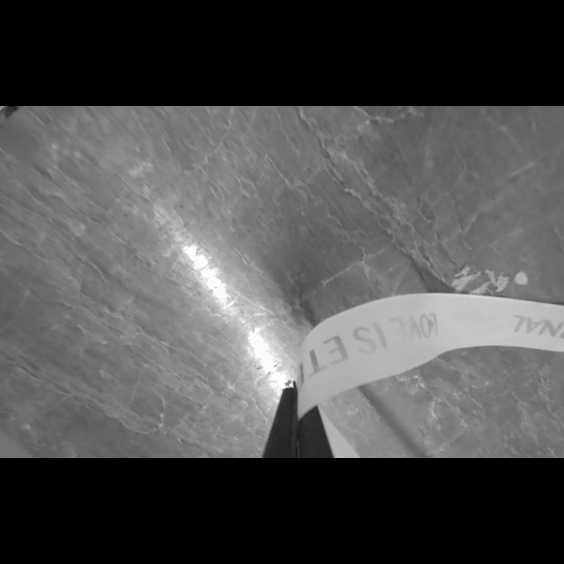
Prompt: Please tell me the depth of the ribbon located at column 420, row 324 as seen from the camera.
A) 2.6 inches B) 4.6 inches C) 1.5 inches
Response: B

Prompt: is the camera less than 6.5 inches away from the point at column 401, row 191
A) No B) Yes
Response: B

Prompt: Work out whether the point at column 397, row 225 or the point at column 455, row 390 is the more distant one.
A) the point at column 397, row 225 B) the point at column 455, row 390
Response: B

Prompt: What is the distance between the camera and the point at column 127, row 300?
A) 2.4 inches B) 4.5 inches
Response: B

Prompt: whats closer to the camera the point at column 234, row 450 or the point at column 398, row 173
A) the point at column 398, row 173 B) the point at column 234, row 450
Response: A

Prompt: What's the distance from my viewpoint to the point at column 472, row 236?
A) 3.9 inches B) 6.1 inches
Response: A

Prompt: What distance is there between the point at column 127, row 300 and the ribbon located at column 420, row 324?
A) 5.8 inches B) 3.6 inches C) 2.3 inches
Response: A

